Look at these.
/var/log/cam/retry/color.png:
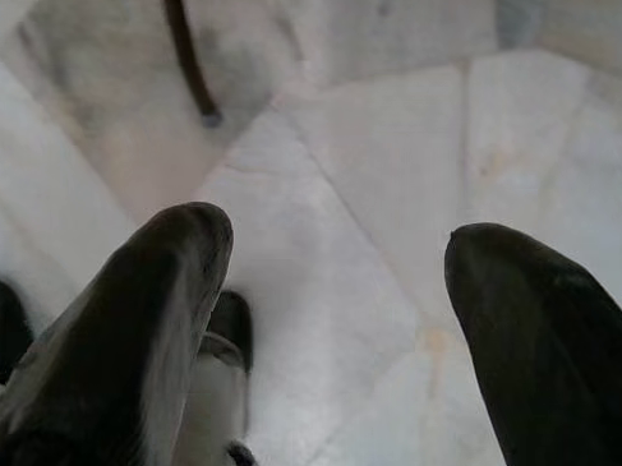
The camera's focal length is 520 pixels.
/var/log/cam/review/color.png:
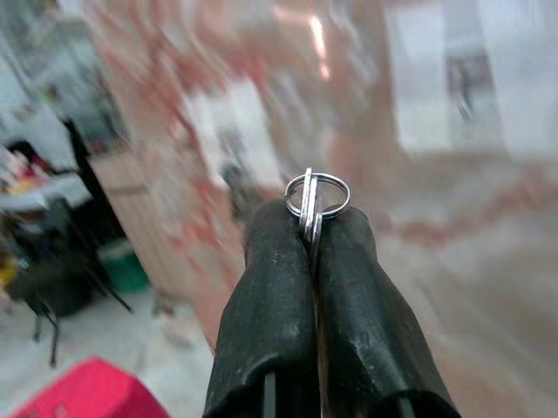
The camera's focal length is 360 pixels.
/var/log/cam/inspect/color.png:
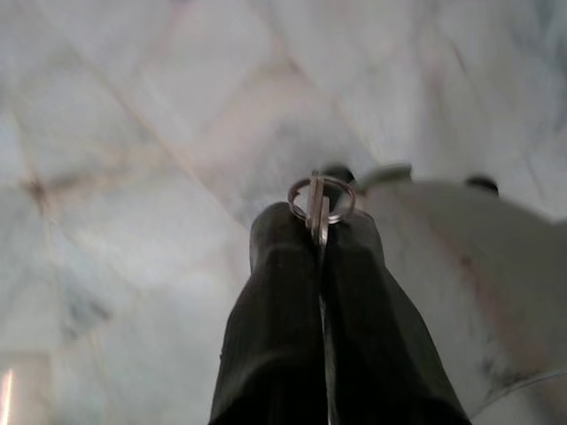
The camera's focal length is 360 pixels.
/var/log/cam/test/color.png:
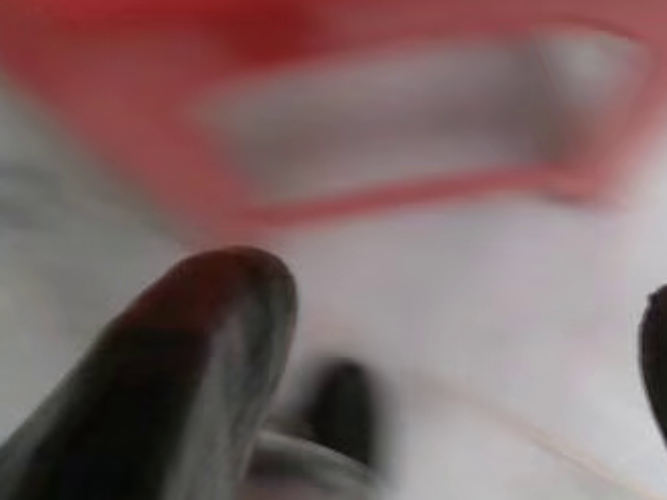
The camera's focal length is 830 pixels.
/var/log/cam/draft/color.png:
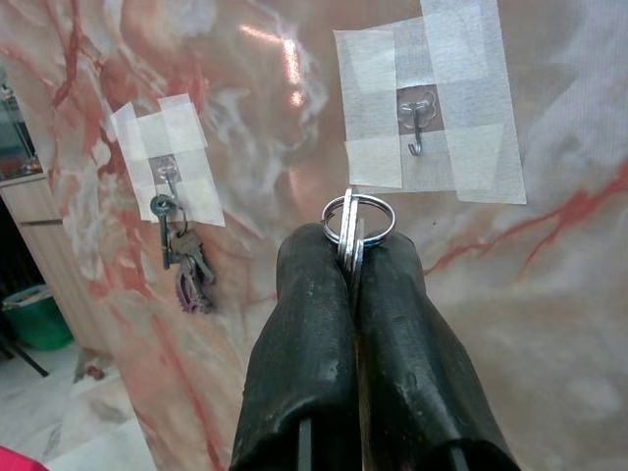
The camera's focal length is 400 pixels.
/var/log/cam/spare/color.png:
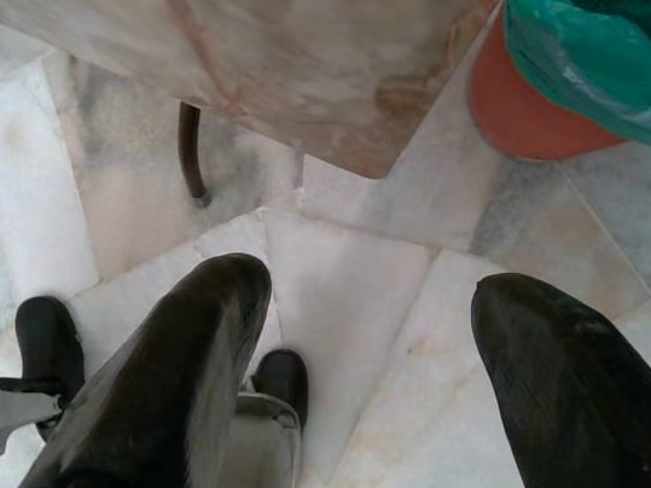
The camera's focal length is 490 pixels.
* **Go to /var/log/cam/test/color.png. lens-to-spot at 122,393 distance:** 0.068 m
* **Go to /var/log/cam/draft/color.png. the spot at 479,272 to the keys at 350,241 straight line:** 0.174 m
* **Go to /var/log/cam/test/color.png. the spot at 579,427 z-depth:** 0.606 m
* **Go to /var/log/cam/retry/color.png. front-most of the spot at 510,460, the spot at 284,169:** the spot at 510,460
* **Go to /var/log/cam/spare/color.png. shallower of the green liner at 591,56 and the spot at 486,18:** the spot at 486,18
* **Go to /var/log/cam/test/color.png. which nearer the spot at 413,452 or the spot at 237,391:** the spot at 237,391
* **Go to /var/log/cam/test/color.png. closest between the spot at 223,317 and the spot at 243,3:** the spot at 223,317
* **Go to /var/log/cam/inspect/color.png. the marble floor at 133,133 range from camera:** 0.593 m
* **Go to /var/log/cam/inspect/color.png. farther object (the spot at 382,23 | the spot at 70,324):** the spot at 70,324
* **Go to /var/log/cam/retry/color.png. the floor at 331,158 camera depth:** 0.633 m
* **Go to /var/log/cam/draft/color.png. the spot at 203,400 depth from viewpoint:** 0.423 m
